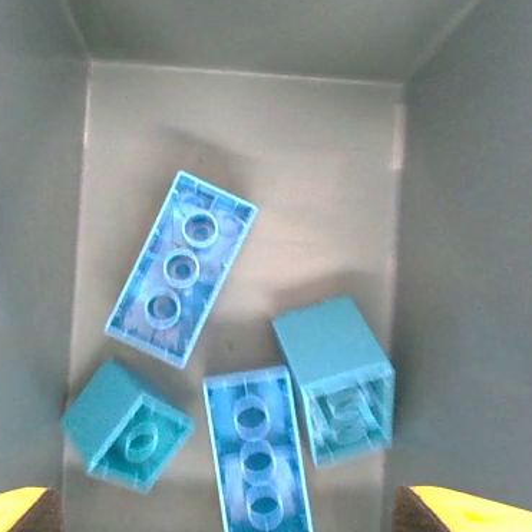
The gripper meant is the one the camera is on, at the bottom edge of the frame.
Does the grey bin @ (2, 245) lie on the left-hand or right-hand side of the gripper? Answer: Left.
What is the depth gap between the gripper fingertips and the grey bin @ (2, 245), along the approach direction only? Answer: 76 mm.
